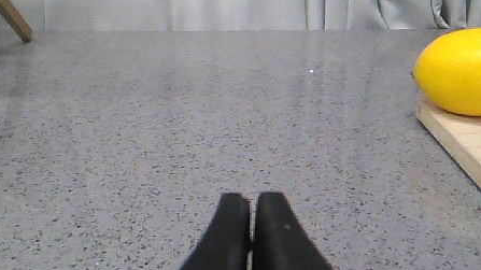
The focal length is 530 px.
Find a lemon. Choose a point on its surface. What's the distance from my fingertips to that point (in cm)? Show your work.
Where the fingertips would meet: at (251, 230), depth ≈ 11.6 cm
Lemon: at (476, 71), depth ≈ 38.0 cm
Ahead = object depth - fingertip depth = 38.0 - 11.6 = 26.4 cm
Right of the fingertips ≈ 15.9 cm
Down from the fingertips ≈ -3.9 cm
Total distance = √(ahead² + right² + down²) = √(26.4² + 15.9² + (-3.9)²) = 31.1 cm
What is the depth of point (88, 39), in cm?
73.5
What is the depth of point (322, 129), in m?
0.436
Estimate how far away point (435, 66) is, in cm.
40.3
